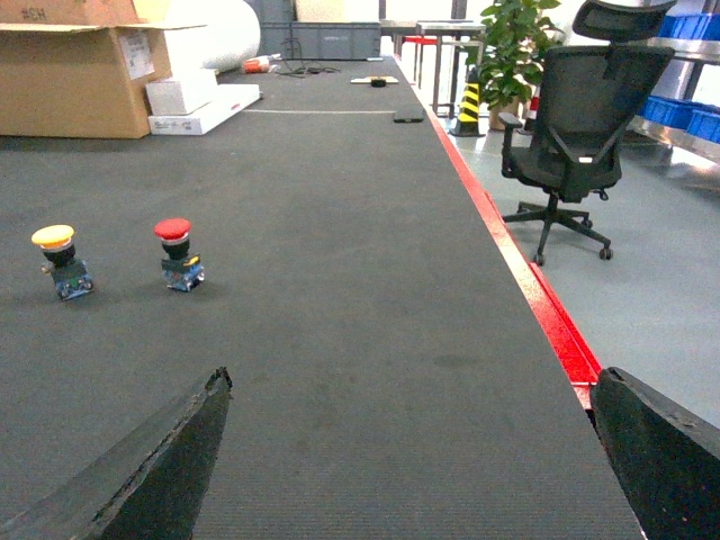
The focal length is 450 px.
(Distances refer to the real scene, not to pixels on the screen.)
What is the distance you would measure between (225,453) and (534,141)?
2094 mm

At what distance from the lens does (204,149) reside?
105.7cm

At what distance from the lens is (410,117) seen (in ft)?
4.29

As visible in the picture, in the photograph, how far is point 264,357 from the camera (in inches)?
16.93

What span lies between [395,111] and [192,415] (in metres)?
1.46

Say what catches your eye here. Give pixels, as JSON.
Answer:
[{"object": "black office chair", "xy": [579, 125]}]

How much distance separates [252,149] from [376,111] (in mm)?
525

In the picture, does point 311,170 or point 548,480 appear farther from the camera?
point 311,170

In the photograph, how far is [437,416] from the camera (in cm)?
37.0

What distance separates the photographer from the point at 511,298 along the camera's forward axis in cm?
52.5

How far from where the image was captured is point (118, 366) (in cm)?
41.8

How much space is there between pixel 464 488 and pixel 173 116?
3.769 ft

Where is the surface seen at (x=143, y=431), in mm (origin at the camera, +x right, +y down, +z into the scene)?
(-38, 26, 76)

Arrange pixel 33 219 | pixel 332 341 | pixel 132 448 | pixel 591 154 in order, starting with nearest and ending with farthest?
pixel 132 448
pixel 332 341
pixel 33 219
pixel 591 154

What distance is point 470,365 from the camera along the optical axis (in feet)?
1.39

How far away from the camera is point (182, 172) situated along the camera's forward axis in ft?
2.99

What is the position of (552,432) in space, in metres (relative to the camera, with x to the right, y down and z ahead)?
(0.147, 0.122, 0.357)

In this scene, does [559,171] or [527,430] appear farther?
[559,171]
